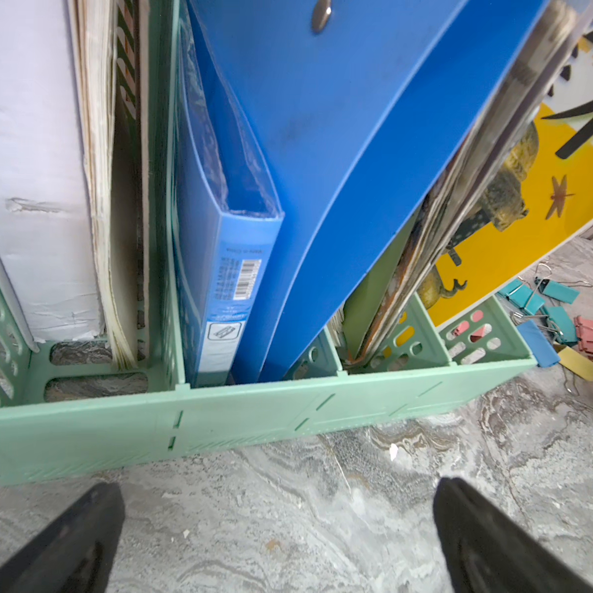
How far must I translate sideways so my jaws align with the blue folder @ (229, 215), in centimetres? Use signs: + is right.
-1.4

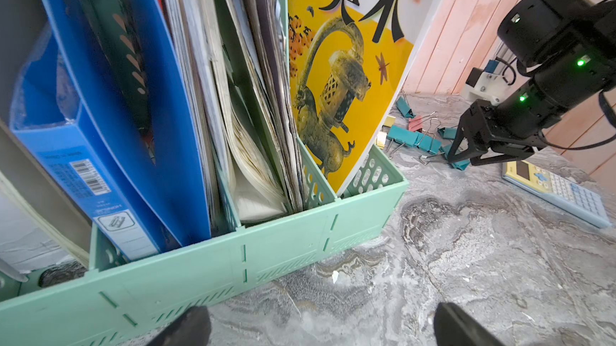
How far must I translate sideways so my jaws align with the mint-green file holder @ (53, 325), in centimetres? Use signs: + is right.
-15.1

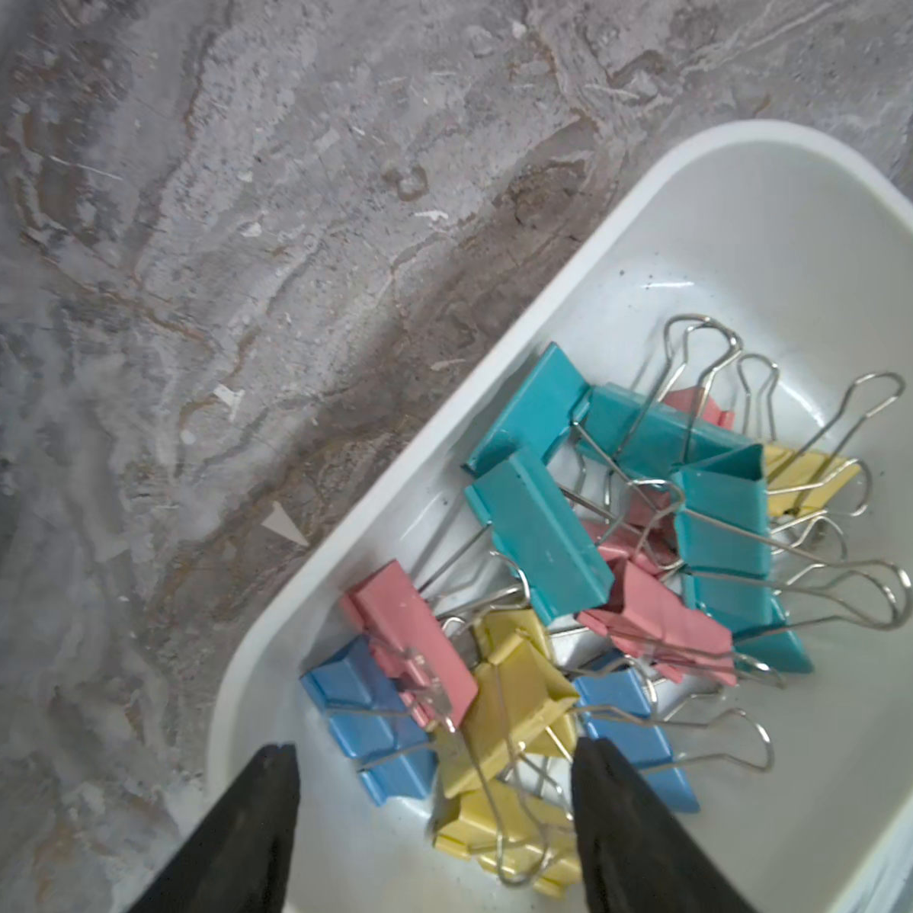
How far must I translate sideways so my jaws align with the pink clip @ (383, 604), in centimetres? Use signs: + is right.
-1.6

